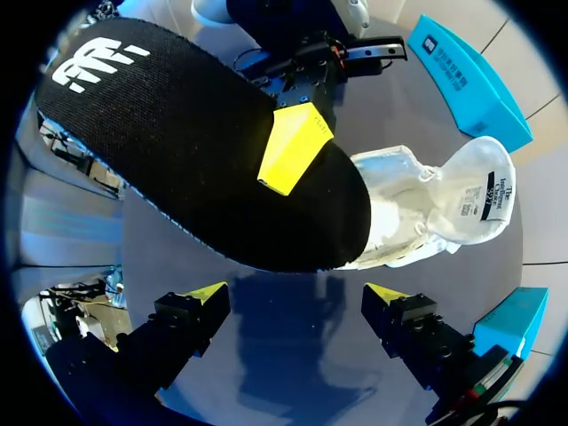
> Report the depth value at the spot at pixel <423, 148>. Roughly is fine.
Around 24 centimetres.
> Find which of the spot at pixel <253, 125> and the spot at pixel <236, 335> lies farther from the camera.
It's the spot at pixel <236, 335>.
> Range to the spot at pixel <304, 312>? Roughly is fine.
Somewhere near 20 centimetres.
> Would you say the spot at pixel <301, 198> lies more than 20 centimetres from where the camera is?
Nope.
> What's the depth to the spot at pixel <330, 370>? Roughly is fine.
19 centimetres.
